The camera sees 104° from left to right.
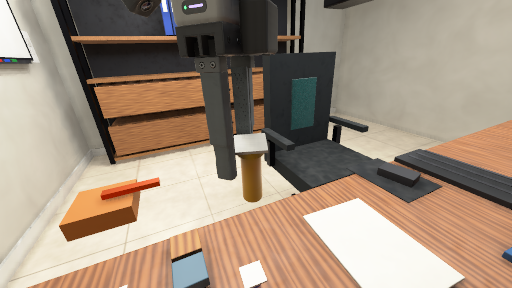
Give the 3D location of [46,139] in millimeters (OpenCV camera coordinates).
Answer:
(-1882, -40, 1808)

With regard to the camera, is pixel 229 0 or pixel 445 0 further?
pixel 445 0

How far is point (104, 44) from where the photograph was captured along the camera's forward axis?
7.638ft

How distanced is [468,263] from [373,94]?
140.17 inches

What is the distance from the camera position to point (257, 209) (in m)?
0.55

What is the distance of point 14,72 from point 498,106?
452.5 centimetres

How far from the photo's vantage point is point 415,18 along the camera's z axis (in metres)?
2.65

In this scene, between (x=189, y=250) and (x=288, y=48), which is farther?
(x=288, y=48)

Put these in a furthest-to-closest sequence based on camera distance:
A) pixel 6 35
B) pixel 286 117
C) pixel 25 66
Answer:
pixel 25 66 → pixel 6 35 → pixel 286 117

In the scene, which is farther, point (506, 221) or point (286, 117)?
point (286, 117)

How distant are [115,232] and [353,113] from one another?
3.93 metres

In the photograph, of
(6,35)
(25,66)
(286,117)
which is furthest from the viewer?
(25,66)

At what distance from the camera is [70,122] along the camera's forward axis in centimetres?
230.9

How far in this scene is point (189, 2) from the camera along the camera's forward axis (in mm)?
129

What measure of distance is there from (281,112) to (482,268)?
102.1 centimetres

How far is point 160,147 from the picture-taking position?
8.439 ft

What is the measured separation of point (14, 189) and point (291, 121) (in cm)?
190.9

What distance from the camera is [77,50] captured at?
6.942ft

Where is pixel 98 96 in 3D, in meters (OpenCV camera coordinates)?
(-1.669, -0.503, 2.132)

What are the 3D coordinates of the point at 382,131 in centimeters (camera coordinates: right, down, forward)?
(194.4, -19.2, 309.3)

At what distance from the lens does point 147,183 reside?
0.56 meters

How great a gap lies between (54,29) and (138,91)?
1.06m

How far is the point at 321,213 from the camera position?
512 mm
